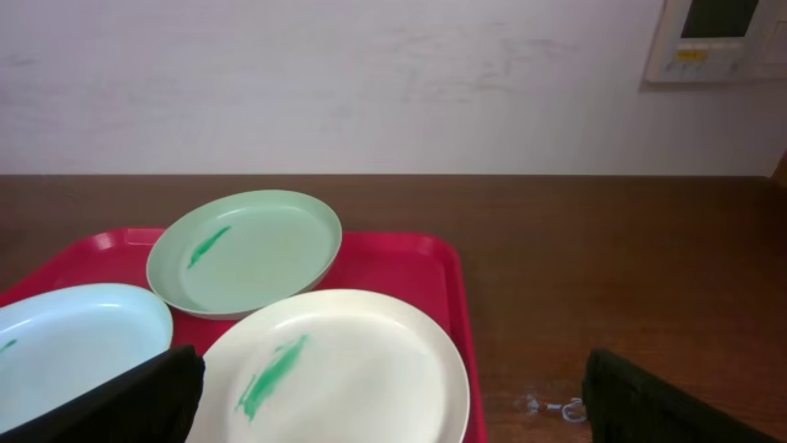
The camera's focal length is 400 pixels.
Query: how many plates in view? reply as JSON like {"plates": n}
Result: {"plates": 3}
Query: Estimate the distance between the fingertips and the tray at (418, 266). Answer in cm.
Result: About 32.1 centimeters.
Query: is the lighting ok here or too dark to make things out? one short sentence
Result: It's a bit dim, but the main objects are still clear.
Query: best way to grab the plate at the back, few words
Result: Pinch it by the rim, keep level
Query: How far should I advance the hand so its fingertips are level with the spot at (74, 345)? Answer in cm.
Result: 17.6 centimeters from the fingertips.
